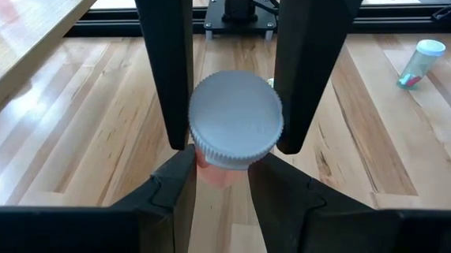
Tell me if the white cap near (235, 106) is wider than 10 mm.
Yes
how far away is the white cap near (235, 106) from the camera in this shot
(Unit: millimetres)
74 mm
